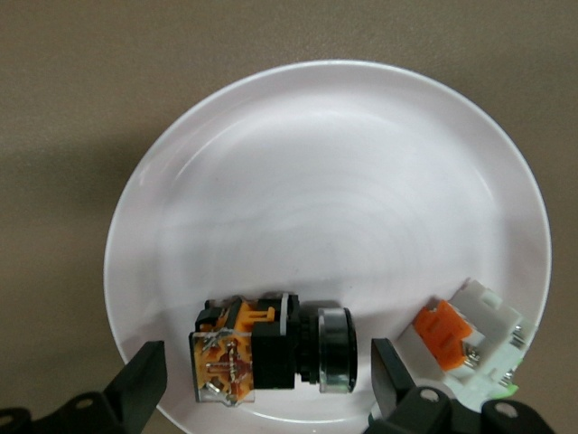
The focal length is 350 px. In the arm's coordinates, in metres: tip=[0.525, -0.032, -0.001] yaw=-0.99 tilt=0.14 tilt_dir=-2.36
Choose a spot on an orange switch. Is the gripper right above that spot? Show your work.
Orange switch: pixel (270, 347)
Spot straight below the gripper: (268, 345)
Gap right in the picture ≈ 0.002 m
Gap up in the picture ≈ 0.016 m
Picture right, in the arm's axes = (cos(yaw), sin(yaw)) = (cos(-0.99), sin(-0.99)) = (0.549, -0.836)
Picture up, in the arm's axes = (-sin(yaw), cos(yaw)) = (0.836, 0.549)
Move = gap right × picture right + gap up × picture up = 0.002 × (0.549, -0.836) + 0.016 × (0.836, 0.549) = (0.014, 0.007) m
Goal = tip + move = (0.525, -0.032) + (0.014, 0.007) = (0.539, -0.025) m
Length of the move = √(0.014² + 0.007²) = 0.016 m
Lined up (within 0.02 m)? 0.016 < 0.02, so yes
